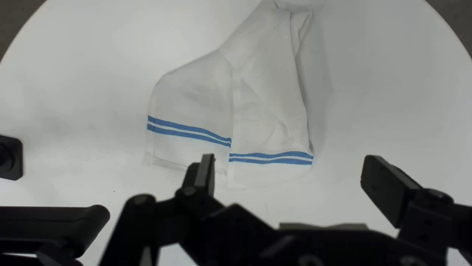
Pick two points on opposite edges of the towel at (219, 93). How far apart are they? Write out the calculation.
Real span ~ 23.2 cm
Opposite edges: (151, 94), (300, 93)
Span in the image = sqrt((300 - 151)**2 + (94 - 93)**2) = 149 px
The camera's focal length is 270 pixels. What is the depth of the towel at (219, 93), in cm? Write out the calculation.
Depth = focal length * real span / span in the image = 270 * 23.2 / 149 = 42.0 cm
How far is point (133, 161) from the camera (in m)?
0.47
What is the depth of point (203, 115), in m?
0.43
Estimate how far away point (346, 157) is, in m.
0.44
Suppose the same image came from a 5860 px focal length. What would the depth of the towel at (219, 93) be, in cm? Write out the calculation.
Depth = focal length * real span / span in the image = 5860 * 23.2 / 149 = 912.4 cm
